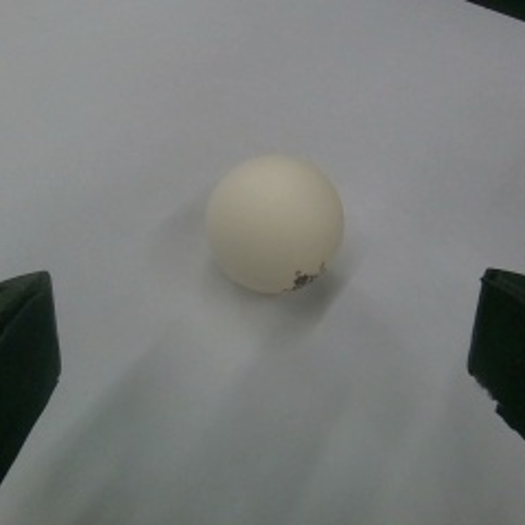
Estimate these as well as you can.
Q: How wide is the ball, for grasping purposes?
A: 38 mm
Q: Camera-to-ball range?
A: 124 mm
